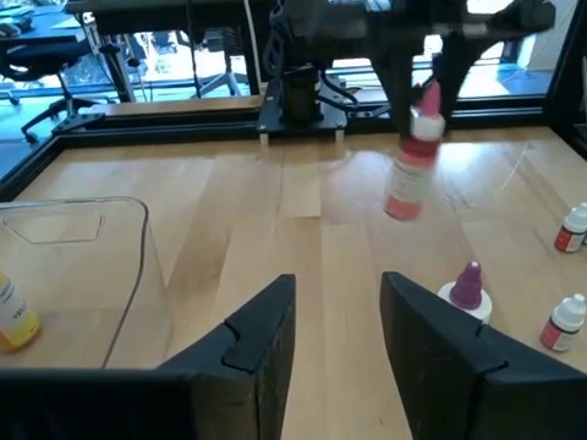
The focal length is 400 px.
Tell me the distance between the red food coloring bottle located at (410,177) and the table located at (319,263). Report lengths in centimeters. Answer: 11.2
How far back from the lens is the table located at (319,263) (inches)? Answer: 14.5
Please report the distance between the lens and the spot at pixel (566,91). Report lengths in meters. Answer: 0.514
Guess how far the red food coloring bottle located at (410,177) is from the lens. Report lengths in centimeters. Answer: 33.7
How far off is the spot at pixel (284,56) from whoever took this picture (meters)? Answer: 0.511
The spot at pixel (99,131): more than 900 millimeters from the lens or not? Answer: nope
